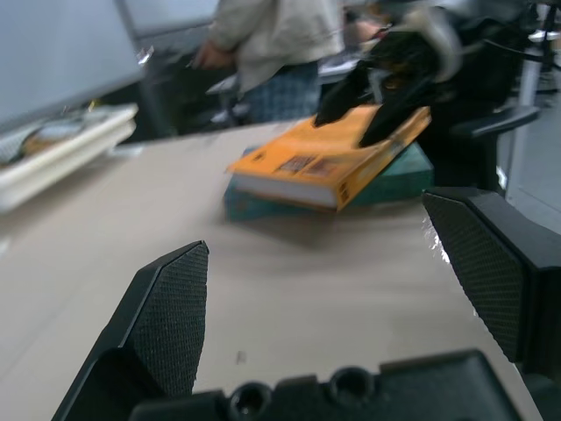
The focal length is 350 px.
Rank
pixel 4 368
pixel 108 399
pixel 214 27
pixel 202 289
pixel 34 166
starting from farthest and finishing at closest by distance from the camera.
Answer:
pixel 214 27 > pixel 34 166 > pixel 4 368 > pixel 202 289 > pixel 108 399

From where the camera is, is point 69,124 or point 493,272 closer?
point 493,272

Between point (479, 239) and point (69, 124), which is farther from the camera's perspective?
point (69, 124)

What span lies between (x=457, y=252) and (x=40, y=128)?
0.761 meters

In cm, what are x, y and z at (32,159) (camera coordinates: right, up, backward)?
(-37.5, 8.0, -51.6)

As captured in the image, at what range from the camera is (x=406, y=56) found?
0.846 feet

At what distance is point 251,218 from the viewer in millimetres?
369

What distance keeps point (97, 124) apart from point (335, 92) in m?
0.520

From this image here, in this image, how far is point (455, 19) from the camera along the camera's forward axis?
0.886 feet

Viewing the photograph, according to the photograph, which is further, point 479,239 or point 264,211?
point 264,211

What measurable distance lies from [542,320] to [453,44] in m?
0.255

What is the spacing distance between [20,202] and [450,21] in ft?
1.791

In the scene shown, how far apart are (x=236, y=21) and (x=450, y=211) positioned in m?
0.988

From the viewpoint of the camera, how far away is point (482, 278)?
0.247 feet

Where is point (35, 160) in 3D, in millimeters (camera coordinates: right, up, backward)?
(-368, 77, -511)

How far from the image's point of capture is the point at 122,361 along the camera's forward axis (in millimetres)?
64

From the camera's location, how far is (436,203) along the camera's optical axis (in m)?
0.094

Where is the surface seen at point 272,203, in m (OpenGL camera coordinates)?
(-0.009, 0.010, -0.370)

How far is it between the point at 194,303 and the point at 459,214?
7.0cm

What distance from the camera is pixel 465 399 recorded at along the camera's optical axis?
1.70 inches

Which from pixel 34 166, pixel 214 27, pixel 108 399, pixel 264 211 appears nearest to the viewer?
pixel 108 399

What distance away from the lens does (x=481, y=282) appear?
76mm

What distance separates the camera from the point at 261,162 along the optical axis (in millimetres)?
369
